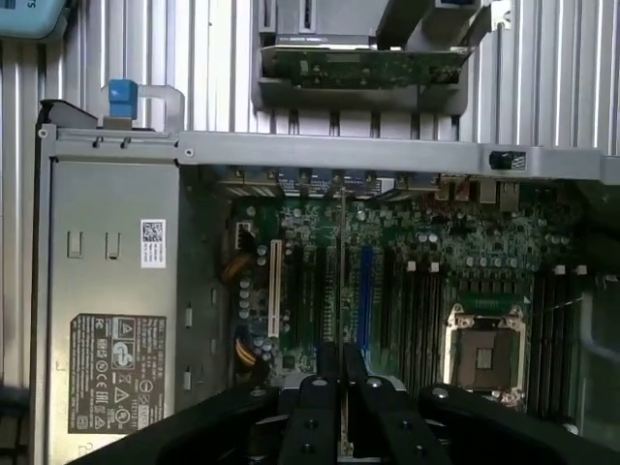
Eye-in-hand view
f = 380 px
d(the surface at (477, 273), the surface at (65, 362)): 33 centimetres.
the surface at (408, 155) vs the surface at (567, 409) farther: The surface at (567, 409).
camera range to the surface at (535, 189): 35 centimetres.
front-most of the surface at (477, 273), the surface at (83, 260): The surface at (83, 260).
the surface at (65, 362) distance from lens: 20 centimetres.
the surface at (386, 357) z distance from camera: 35 centimetres.
